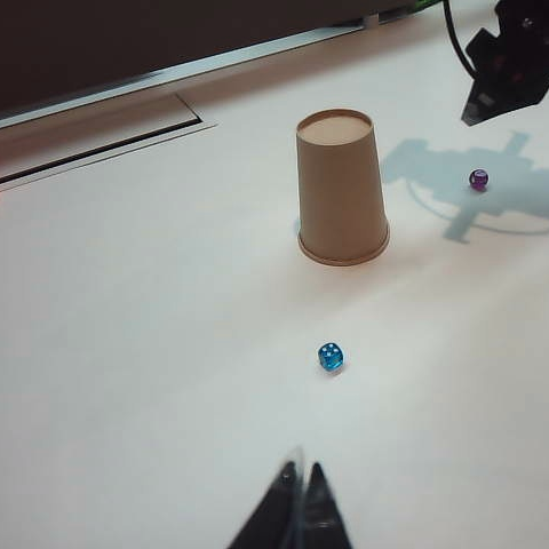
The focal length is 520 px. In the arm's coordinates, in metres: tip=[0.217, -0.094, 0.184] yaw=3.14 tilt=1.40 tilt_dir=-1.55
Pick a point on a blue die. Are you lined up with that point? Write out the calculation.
Blue die: pixel (329, 357)
Going straight down, the gripper lands: below the image
Error right in the image ≈ -0.024 m
Error up in the image ≈ 0.161 m
Image right, in the arm's axes = (cos(yaw), sin(yaw)) = (cos(3.14), sin(3.14)) = (-1.000, 0.002)
Image up, in the arm's axes = (-sin(yaw), cos(yaw)) = (-0.002, -1.000)
Move = error right * image right + error up * image up = -0.024 * (-1.000, 0.002) + 0.161 * (-0.002, -1.000) = (0.024, -0.161) m
Goal = tip + move = (0.217, -0.094) + (0.024, -0.161) = (0.241, -0.255) m
Distance to move = sqrt(0.024^2 + (-0.161)^2) = 0.163 m
Lined up (within 0.02 m)? 0.163 >= 0.02, so no
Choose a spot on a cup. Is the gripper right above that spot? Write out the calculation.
Cup: pixel (342, 187)
Going straight down, the gripper lands: below the image
Error right in the image ≈ -0.010 m
Error up in the image ≈ 0.259 m
Image right, in the arm's axes = (cos(yaw), sin(yaw)) = (cos(3.14), sin(3.14)) = (-1.000, 0.002)
Image up, in the arm's axes = (-sin(yaw), cos(yaw)) = (-0.002, -1.000)
Move = error right * image right + error up * image up = -0.010 * (-1.000, 0.002) + 0.259 * (-0.002, -1.000) = (0.009, -0.259) m
Goal = tip + move = (0.217, -0.094) + (0.009, -0.259) = (0.226, -0.353) m
Distance to move = sqrt(0.009^2 + (-0.259)^2) = 0.259 m
Lined up (within 0.02 m)? 0.259 >= 0.02, so no
